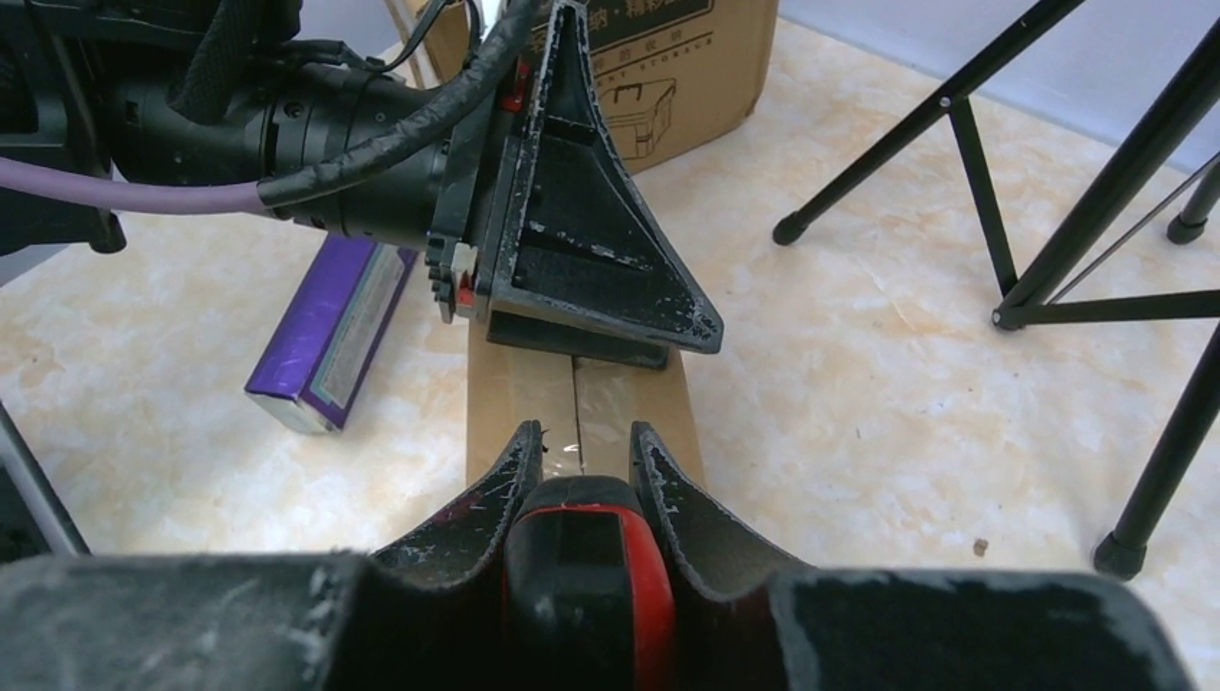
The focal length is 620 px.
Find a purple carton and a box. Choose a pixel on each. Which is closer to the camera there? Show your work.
Purple carton: at (307, 377), depth ≈ 36.8 cm
Box: at (679, 49), depth ≈ 42.0 cm
Compare the depths: 36.8 < 42.0
Closer to the camera: purple carton
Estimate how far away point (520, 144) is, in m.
0.19
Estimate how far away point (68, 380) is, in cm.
44.3
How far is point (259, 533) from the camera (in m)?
0.37
